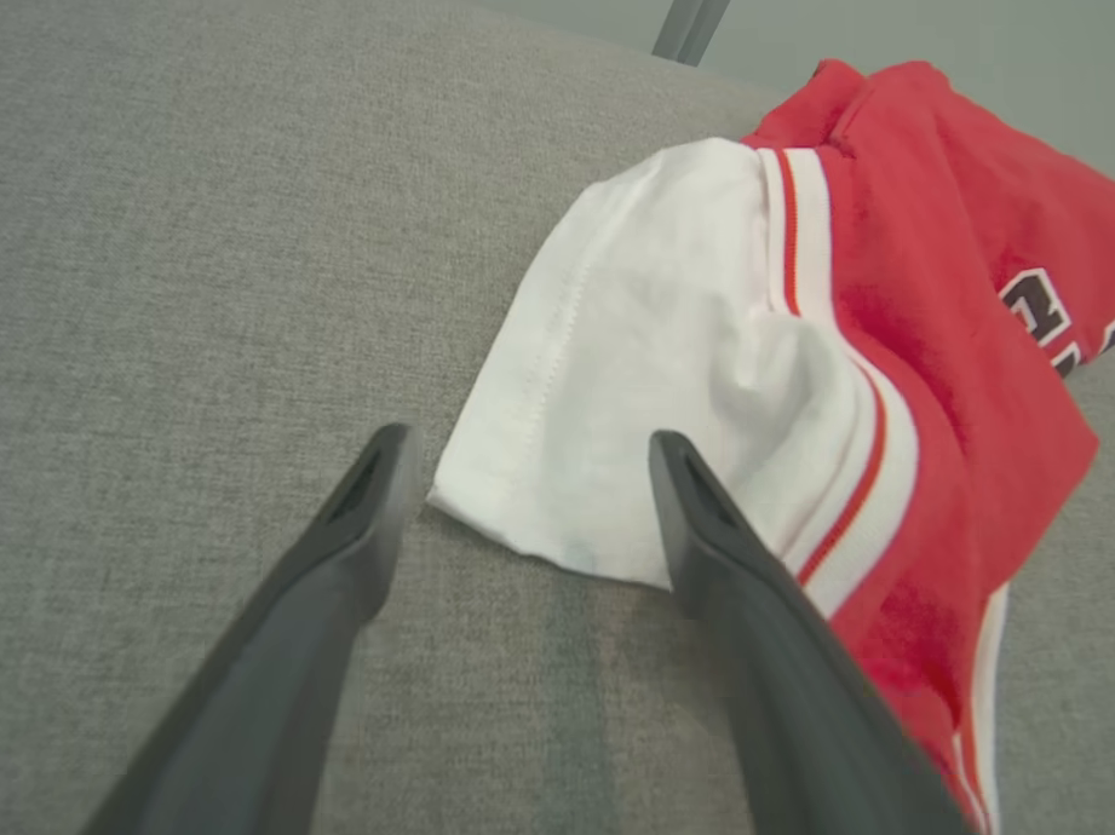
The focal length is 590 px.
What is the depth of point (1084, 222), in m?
0.188
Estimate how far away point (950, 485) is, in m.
0.110
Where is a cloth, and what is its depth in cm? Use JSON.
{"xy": [823, 292], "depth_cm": 15.6}
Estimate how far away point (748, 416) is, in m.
0.126
